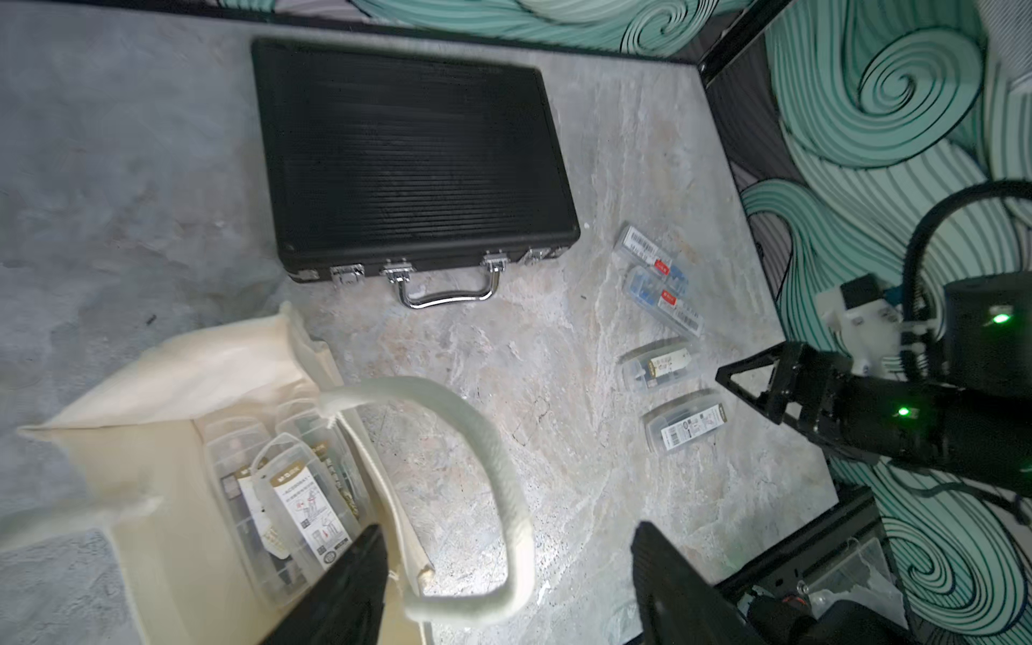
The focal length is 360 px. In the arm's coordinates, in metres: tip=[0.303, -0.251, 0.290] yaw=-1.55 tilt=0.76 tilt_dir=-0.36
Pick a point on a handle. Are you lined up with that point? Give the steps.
Handle: at (511, 492)
Going straight down, the gripper lands at: (414, 450)
Offset right in the picture ≈ 0.012 m
Offset up in the picture ≈ 0.004 m
Picture right, in the arm's axes = (cos(yaw), sin(yaw)) = (cos(-1.55), sin(-1.55)) = (0.021, -1.000)
Picture up, in the arm's axes = (-sin(yaw), cos(yaw)) = (1.000, 0.021)
Move = offset right · picture right + offset up · picture up = 0.012 · (0.021, -1.000) + 0.004 · (1.000, 0.021) = (0.004, -0.012) m
New position = tip + move = (0.303, -0.251) + (0.004, -0.012) = (0.307, -0.263) m
Length of the move = √(0.004² + (-0.012)²) = 0.013 m
Lined up (within 0.02 m)? 0.013 < 0.02, so yes
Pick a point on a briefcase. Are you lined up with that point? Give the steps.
Briefcase: at (414, 156)
Going straight down, the gripper lands at: (414, 450)
Offset right in the picture ≈ -0.019 m
Offset up in the picture ≈ 0.265 m
Picture right, in the arm's axes = (cos(yaw), sin(yaw)) = (cos(-1.55), sin(-1.55)) = (0.021, -1.000)
Picture up, in the arm's axes = (-sin(yaw), cos(yaw)) = (1.000, 0.021)
Move = offset right · picture right + offset up · picture up = -0.019 · (0.021, -1.000) + 0.265 · (1.000, 0.021) = (0.265, 0.025) m
New position = tip + move = (0.303, -0.251) + (0.265, 0.025) = (0.568, -0.226) m
Length of the move = √(0.265² + 0.025²) = 0.266 m
Lined up (within 0.02 m)? 0.266 ≥ 0.02, so no
